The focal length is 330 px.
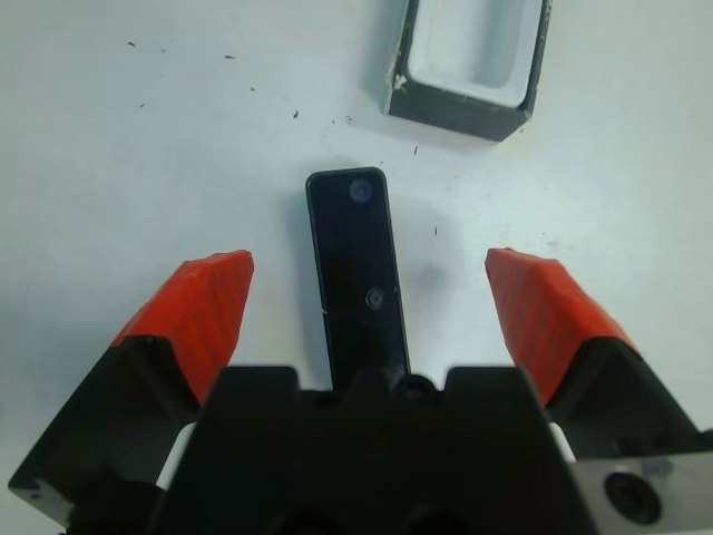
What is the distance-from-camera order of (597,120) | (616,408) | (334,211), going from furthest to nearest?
(597,120) > (334,211) > (616,408)

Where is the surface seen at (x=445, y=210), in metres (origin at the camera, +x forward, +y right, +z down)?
(0.130, 0.030, -0.031)

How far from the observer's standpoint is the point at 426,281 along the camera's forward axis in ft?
0.43

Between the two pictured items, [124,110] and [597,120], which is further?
[597,120]

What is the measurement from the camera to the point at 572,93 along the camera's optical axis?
0.13m

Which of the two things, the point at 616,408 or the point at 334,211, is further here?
the point at 334,211

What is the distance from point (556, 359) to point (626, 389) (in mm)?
17

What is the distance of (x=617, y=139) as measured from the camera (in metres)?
0.14

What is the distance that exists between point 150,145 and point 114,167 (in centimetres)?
1.5

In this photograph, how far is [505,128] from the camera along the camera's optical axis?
0.12 m

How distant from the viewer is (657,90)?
5.45 inches

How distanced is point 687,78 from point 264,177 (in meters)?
0.19

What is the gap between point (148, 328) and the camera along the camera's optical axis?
73 millimetres

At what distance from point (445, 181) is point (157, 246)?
10.9cm

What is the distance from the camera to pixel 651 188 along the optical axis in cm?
14.0

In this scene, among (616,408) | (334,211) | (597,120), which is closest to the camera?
(616,408)

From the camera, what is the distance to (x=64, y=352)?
0.12 m

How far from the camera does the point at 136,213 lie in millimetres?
117

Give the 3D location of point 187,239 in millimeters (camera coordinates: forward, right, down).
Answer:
(119, -64, -18)

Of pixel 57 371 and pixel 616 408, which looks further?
pixel 57 371

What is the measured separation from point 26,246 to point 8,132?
1.61 inches

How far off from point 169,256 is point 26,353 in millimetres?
61

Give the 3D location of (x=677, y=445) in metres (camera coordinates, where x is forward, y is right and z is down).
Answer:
(0.055, 0.053, 0.027)
